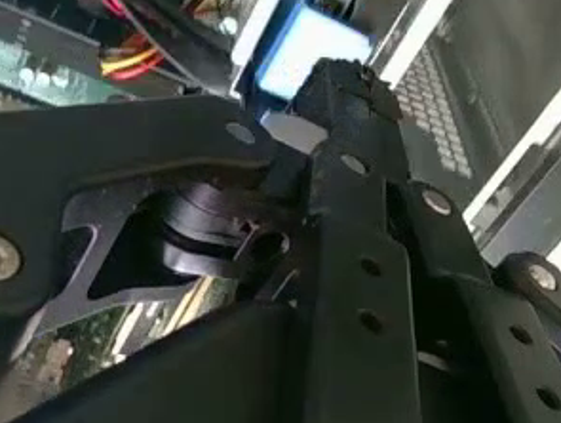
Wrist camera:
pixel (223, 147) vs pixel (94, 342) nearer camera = Pixel (223, 147).
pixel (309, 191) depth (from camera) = 11 cm.
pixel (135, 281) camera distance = 11 cm.
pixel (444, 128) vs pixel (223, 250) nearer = Pixel (223, 250).
